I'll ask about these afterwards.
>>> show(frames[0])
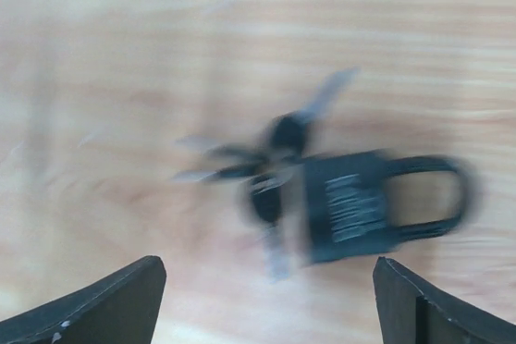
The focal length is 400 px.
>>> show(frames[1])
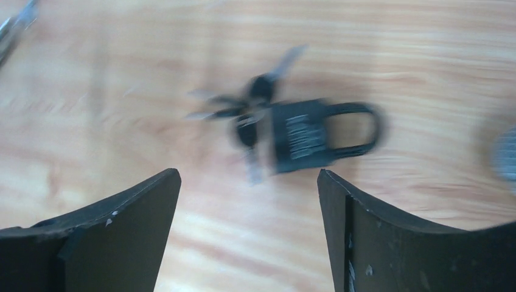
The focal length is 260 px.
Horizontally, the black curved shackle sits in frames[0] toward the right.
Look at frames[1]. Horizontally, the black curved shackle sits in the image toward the right.
